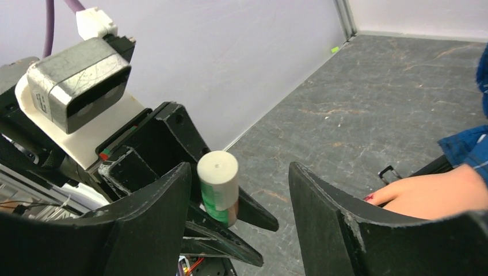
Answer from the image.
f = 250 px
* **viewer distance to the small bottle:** 142 mm.
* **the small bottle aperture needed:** 21 mm.
